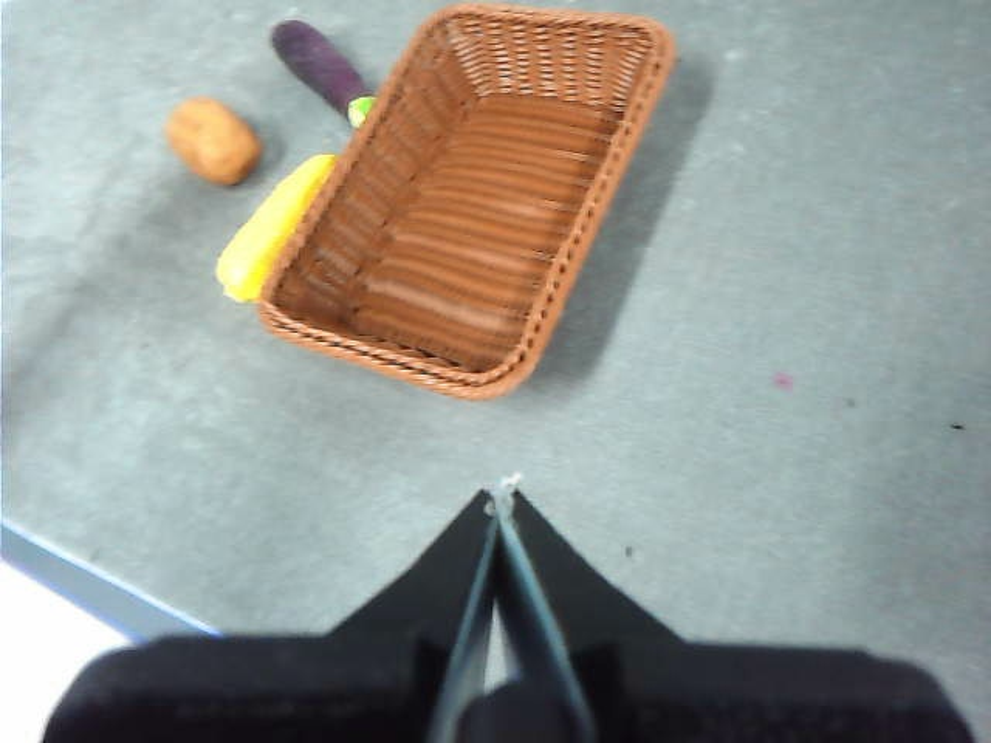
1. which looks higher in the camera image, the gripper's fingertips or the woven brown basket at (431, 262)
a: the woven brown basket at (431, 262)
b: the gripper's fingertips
a: the woven brown basket at (431, 262)
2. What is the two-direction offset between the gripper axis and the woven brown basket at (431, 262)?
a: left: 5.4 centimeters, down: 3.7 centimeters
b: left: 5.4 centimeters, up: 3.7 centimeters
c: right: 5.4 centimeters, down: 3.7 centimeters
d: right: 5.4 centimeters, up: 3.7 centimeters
a: left: 5.4 centimeters, down: 3.7 centimeters
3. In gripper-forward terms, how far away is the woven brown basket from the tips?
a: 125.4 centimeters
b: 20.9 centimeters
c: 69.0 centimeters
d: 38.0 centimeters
d: 38.0 centimeters
